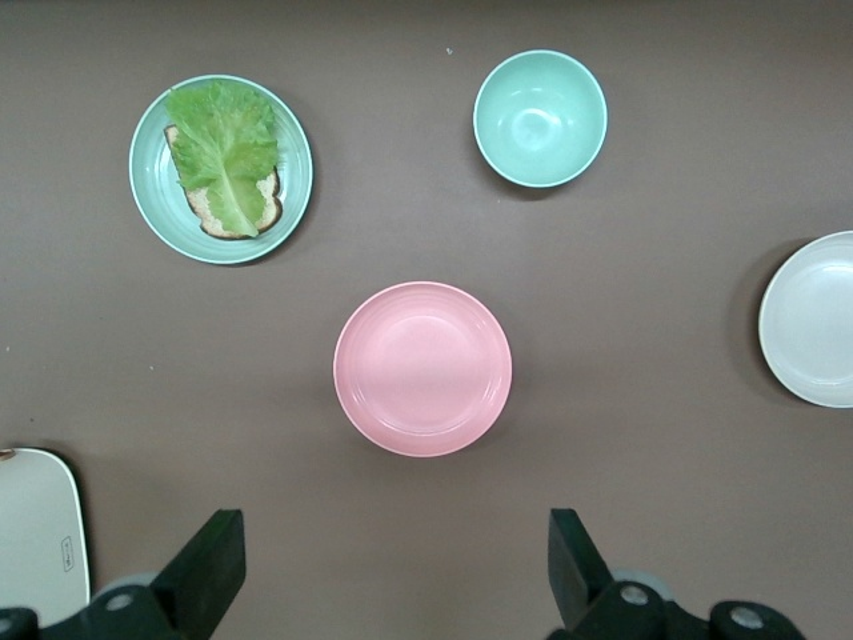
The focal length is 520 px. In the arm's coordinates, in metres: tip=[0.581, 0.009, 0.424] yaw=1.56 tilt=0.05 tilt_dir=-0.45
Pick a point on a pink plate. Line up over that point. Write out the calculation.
Pink plate: pixel (423, 368)
Going straight down, the gripper lands at: (429, 330)
Offset right in the image ≈ -0.009 m
Offset up in the image ≈ -0.044 m
Image right, in the arm's axes = (cos(yaw), sin(yaw)) = (cos(1.56), sin(1.56)) = (0.011, 1.000)
Image up, in the arm's axes = (-sin(yaw), cos(yaw)) = (-1.000, 0.011)
Move = offset right × image right + offset up × image up = -0.009 × (0.011, 1.000) + (-0.044) × (-1.000, 0.011) = (0.044, -0.009) m
Goal = tip + move = (0.581, 0.009) + (0.044, -0.009) = (0.625, 0.000) m
Distance to move = √(0.044² + (-0.009)²) = 0.045 m
Lined up before the move (within 0.02 m)? 0.045 ≥ 0.02, so no
